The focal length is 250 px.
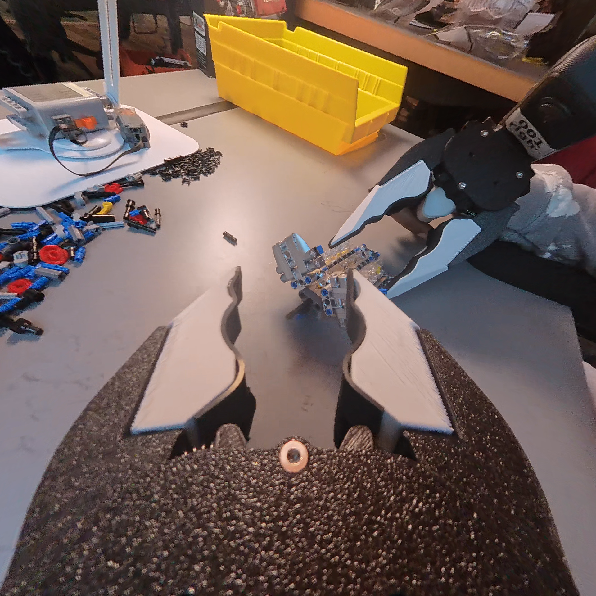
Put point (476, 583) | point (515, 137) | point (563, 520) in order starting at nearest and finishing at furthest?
1. point (476, 583)
2. point (563, 520)
3. point (515, 137)

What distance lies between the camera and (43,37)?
1555mm

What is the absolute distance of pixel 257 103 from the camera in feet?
1.418

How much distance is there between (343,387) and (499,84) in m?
0.670

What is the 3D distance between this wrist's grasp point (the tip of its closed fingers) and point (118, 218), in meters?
0.204

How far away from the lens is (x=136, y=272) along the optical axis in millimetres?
208

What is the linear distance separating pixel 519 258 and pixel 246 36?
0.487 m

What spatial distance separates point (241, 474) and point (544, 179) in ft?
1.231

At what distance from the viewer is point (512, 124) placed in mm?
188

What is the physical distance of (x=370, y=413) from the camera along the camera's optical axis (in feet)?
0.222

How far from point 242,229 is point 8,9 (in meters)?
2.618

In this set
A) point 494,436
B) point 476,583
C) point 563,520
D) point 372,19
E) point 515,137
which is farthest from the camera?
point 372,19

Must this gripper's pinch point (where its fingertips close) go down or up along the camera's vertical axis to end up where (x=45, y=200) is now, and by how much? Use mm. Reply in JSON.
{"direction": "up", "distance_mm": 75}

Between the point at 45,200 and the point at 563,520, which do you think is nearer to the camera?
the point at 563,520

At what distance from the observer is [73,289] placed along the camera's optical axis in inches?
7.41

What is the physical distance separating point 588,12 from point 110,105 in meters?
2.556

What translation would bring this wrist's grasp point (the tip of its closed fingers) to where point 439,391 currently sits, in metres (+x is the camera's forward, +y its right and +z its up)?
(-0.082, 0.040, -0.041)

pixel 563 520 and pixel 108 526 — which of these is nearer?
pixel 108 526

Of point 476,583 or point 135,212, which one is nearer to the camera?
point 476,583

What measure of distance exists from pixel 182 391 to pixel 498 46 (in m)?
0.762

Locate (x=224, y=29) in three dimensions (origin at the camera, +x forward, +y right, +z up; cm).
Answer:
(38.3, -11.3, 41.1)

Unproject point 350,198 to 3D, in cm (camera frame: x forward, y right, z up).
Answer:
(34.9, 7.3, 13.9)

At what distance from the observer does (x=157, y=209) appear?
0.251 m

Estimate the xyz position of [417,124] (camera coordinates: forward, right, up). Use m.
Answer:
(0.588, 0.282, 0.408)

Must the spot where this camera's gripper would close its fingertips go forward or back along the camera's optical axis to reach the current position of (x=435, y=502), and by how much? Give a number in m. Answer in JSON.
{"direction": "back", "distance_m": 0.107}

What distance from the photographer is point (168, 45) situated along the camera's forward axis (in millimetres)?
1573

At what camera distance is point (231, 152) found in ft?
1.172
